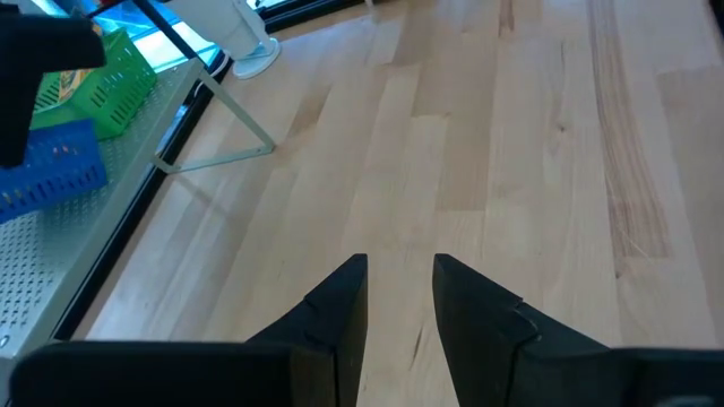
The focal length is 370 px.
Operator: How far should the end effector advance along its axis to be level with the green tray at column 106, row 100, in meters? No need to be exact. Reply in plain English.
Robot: The fingertips would come level with the green tray at column 106, row 100 after a forward move of 0.28 meters.
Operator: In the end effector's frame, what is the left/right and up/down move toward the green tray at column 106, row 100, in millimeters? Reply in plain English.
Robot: The in-plane displacement from the gripper axis to the green tray at column 106, row 100 amounts to 269 millimeters left and 32 millimeters up.
